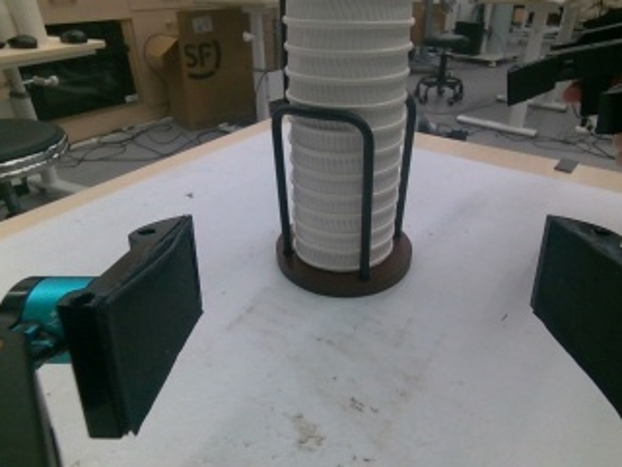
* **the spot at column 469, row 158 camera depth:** 53.0 centimeters.
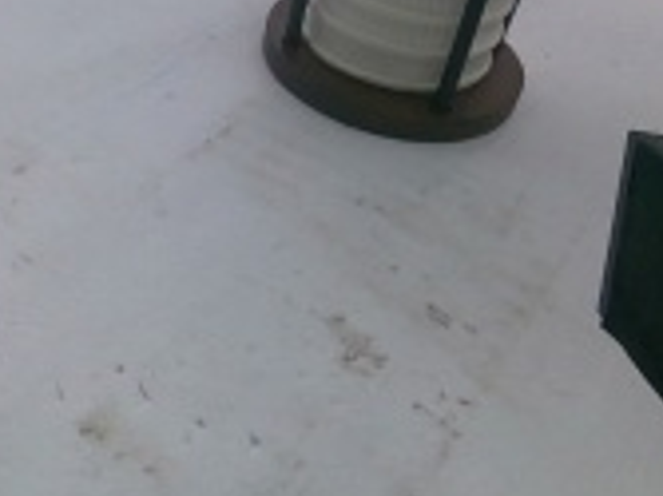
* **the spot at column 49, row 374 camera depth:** 21.6 centimeters.
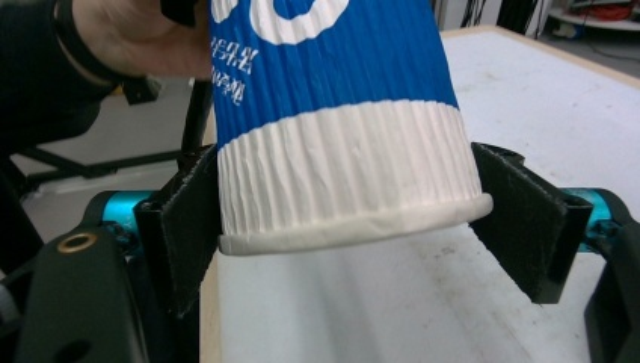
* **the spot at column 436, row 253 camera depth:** 23.4 centimeters.
